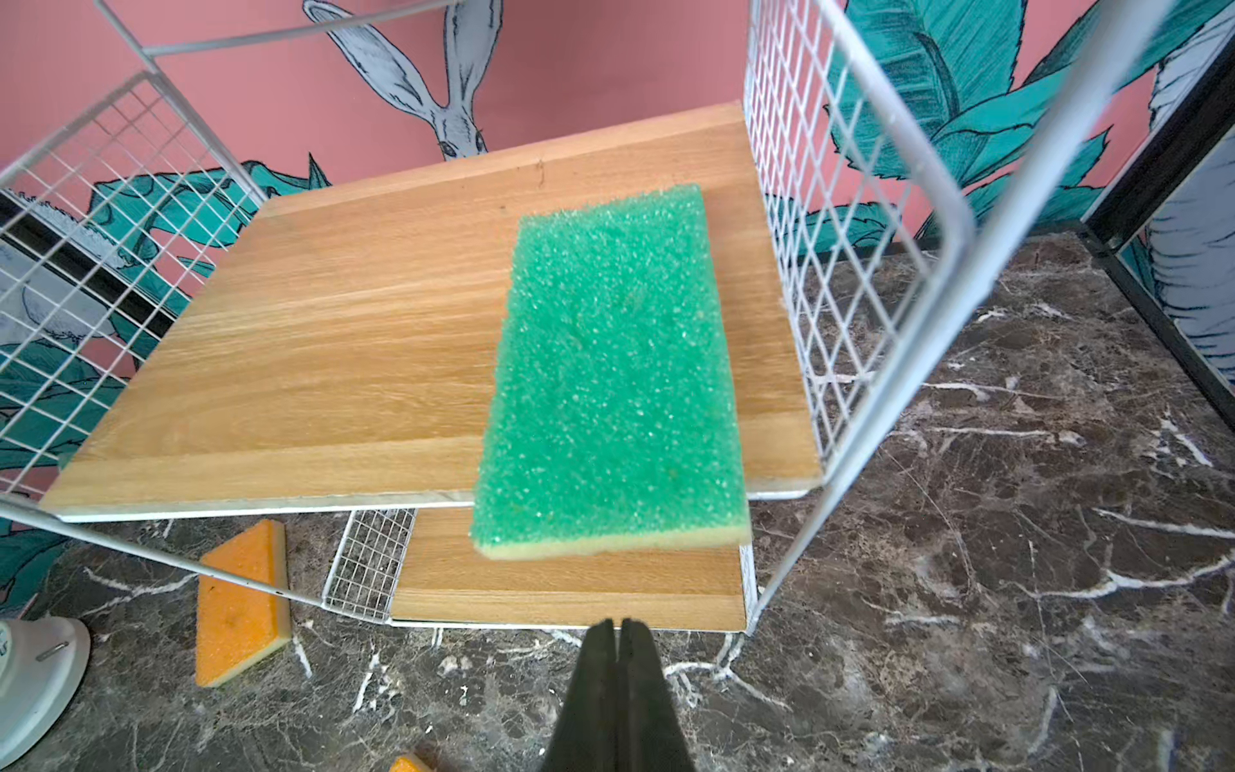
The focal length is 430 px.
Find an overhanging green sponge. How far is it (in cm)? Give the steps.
Pixel: (612, 375)
Opposite edges: (496, 382), (729, 362)
Span in pixels = sqrt((729 - 496)^2 + (382 - 362)^2) = 234 px
True span ≈ 6.7 cm
Depth = focal length * true span / span in pixels = 430 * 6.7 / 234 = 12.3 cm
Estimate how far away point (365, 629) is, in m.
0.375
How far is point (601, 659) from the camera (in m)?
0.080
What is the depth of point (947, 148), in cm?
43.2
